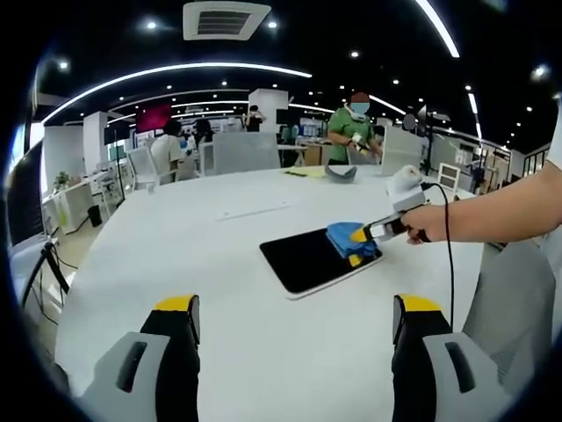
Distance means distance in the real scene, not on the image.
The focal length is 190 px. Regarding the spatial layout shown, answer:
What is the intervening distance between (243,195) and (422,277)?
2.112ft

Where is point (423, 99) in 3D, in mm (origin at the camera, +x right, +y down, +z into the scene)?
(3894, -3392, 3644)

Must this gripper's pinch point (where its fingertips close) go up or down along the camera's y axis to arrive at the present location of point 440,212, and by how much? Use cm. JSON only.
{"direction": "up", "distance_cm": 5.5}

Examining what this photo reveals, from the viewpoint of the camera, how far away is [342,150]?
163.6 cm

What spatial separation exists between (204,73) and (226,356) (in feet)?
18.638

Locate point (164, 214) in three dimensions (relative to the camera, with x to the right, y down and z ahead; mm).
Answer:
(-433, -4, 531)

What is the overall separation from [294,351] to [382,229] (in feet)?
0.848

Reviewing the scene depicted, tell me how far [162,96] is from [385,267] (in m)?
6.612

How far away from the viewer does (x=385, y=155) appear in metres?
1.103

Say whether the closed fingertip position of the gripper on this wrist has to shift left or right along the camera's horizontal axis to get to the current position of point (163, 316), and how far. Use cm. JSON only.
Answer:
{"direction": "left", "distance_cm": 6.4}

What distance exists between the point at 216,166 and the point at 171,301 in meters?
1.084

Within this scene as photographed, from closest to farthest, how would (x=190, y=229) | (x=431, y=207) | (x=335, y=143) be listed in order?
1. (x=431, y=207)
2. (x=190, y=229)
3. (x=335, y=143)

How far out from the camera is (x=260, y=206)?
0.609 meters

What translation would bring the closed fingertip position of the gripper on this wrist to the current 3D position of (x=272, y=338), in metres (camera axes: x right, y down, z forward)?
(-0.022, 0.111, 0.082)

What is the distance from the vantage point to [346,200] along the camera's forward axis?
68.6cm

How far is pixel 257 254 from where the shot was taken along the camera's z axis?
0.376m

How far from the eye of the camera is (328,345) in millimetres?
196

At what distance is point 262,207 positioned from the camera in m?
0.597

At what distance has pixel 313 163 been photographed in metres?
4.659

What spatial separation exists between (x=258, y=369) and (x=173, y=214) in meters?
0.548

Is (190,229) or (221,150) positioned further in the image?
(221,150)

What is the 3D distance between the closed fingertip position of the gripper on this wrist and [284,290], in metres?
0.179

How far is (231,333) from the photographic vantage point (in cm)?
20.6

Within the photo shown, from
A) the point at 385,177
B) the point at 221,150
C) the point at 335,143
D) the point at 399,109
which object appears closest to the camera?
the point at 221,150

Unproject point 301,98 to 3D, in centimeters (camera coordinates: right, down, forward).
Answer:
(35.5, -404.6, 559.9)

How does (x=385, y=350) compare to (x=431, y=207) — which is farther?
(x=431, y=207)

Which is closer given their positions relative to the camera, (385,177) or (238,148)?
(238,148)
